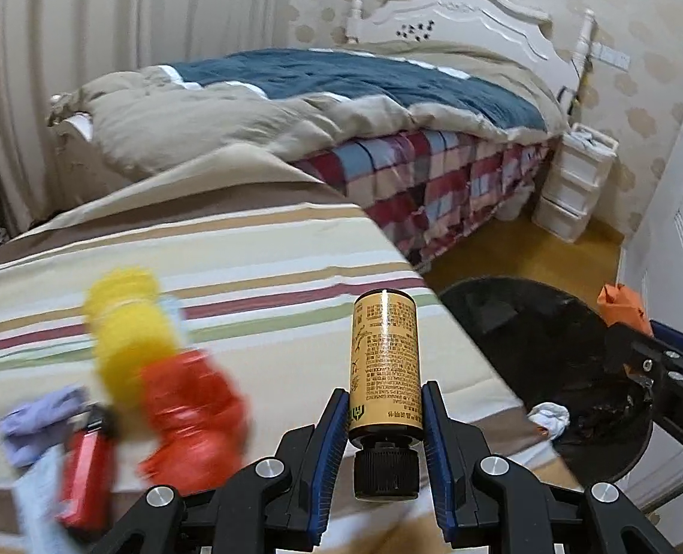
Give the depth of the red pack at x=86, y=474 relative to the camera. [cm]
roughly 12.0 cm
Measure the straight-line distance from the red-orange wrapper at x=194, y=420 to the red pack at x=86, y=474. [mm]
roughly 65 mm
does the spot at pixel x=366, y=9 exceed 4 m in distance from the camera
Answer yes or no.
no
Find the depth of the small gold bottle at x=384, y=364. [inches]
roughly 4.4 in
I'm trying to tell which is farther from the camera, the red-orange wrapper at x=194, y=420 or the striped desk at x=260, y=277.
the striped desk
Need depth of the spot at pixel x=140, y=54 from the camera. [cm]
roughly 140.3 cm
